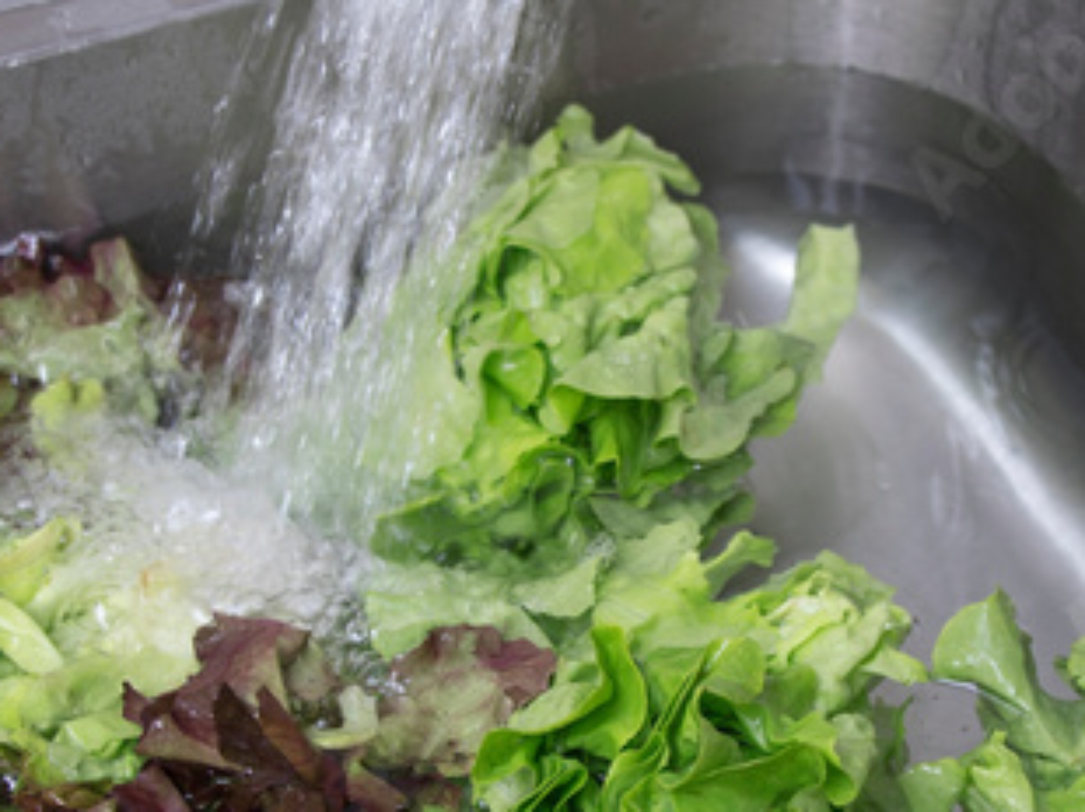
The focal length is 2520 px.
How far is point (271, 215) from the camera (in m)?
1.10
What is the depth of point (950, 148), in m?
1.16
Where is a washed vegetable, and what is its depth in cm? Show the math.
Location: (589, 390)
Edges: (400, 649), (694, 180)
Apparent size = √((694 − 400)² + (649 − 180)²) = 554 px
Real size ≈ 22.0 cm
Depth = focal length × real size / apparent size = 2520 × 22.0 / 554 = 100.1 cm
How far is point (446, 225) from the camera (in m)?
1.05
